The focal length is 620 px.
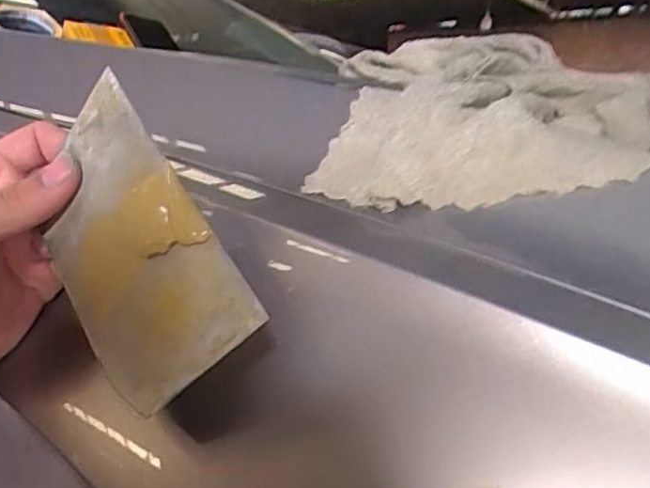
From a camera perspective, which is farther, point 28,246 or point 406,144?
point 406,144

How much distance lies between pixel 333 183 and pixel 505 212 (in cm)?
8.2

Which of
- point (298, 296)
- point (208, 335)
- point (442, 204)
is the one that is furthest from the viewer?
point (442, 204)

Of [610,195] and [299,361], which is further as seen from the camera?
[610,195]

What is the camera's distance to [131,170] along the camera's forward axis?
254 mm

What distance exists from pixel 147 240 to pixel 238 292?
0.145ft

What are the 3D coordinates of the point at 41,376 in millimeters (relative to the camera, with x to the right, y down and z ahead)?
(-142, 67, 295)

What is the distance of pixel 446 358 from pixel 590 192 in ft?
0.377

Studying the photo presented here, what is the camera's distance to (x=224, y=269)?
0.759ft

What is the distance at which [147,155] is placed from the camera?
253 mm

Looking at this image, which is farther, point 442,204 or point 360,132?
point 360,132

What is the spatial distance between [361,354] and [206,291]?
71 mm

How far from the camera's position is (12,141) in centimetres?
28.0

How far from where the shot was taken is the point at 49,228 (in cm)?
26.9

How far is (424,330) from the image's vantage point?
258mm

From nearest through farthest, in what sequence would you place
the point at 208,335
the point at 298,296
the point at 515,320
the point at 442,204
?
1. the point at 208,335
2. the point at 515,320
3. the point at 298,296
4. the point at 442,204

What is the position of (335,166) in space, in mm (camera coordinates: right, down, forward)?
(5, -41, 336)

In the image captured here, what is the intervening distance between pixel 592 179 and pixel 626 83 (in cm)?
15.7

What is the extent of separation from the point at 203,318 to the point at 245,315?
0.019m

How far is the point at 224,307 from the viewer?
0.749ft

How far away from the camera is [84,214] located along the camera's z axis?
26.9 cm

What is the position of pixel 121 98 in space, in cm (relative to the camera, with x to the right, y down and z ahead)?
(-9.1, -6.5, 26.4)

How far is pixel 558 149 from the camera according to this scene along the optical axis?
0.313m
